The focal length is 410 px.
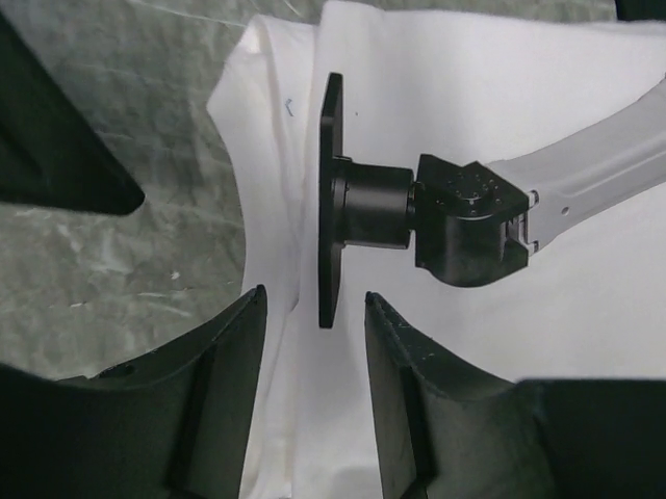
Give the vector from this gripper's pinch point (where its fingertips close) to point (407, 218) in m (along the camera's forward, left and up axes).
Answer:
(0.043, -0.042, 0.033)

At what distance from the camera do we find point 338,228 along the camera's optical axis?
0.622 feet

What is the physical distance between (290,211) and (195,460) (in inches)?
5.98

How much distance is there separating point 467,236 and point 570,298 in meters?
0.08

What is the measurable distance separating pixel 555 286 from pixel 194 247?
193 mm

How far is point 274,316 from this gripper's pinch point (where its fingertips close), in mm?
73

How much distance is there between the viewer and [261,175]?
0.704 feet

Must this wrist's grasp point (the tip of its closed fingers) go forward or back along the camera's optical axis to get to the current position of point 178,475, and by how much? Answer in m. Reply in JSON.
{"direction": "back", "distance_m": 0.078}

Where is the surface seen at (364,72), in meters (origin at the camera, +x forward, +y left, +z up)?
(0.199, -0.016, 0.089)

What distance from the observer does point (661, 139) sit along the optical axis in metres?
0.18

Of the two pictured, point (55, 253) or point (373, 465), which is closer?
point (373, 465)

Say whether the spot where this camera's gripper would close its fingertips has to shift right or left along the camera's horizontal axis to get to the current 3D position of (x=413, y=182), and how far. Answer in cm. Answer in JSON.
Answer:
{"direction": "right", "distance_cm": 4.5}

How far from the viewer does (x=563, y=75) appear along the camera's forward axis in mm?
203

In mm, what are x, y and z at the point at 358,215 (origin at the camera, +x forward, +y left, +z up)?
(192, -13, 17)

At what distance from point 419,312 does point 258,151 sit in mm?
119

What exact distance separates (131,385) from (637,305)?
246 mm

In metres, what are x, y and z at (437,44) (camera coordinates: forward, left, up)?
(0.201, -0.053, 0.103)

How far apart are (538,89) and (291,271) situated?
156 mm

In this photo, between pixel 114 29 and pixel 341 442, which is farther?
pixel 114 29

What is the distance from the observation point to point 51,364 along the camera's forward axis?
21.6 centimetres

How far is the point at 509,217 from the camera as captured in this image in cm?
18.8

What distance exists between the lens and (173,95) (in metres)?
0.22

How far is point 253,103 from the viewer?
211mm

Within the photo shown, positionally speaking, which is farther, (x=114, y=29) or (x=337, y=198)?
(x=114, y=29)

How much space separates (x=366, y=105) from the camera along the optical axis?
201 millimetres
